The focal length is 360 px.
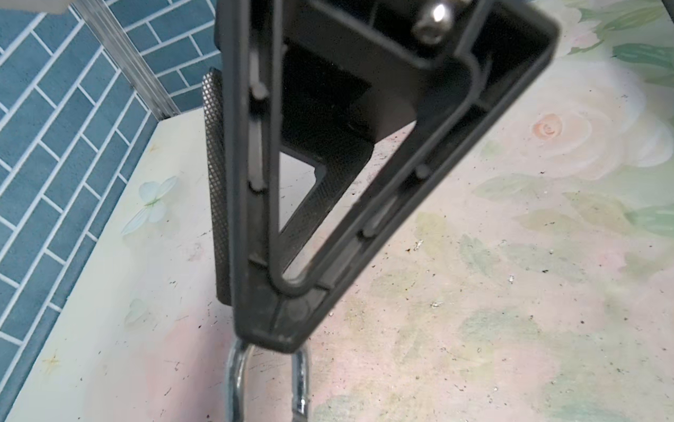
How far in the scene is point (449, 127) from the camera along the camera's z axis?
81 millimetres

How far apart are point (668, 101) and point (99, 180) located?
28.20 inches

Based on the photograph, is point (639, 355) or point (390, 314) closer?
point (639, 355)

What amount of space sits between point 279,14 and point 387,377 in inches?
10.34

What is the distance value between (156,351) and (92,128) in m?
0.416

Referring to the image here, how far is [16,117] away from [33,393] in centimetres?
35.5

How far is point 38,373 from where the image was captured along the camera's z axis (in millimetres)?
388

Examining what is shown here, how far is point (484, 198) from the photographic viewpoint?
35.6 cm

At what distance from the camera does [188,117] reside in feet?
2.158

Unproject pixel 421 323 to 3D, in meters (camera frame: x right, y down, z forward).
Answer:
(0.068, 0.088, 0.295)

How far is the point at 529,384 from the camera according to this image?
24.8cm

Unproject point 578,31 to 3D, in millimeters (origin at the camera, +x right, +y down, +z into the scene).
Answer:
(247, -167, 457)

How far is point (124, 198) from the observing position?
56.9 cm

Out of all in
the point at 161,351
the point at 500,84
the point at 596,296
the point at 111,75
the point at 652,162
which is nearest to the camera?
the point at 500,84

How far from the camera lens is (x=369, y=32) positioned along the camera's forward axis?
3.04 inches

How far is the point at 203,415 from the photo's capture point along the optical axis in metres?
0.294

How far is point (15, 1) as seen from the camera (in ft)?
0.336

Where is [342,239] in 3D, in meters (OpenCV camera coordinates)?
(0.001, 0.006, 0.078)

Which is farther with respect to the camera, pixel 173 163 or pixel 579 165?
pixel 173 163

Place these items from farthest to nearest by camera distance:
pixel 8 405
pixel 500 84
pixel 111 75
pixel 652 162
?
pixel 111 75
pixel 8 405
pixel 652 162
pixel 500 84

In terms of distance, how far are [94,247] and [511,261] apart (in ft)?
1.835

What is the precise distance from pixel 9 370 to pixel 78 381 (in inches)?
5.40

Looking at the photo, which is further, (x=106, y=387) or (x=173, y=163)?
(x=173, y=163)
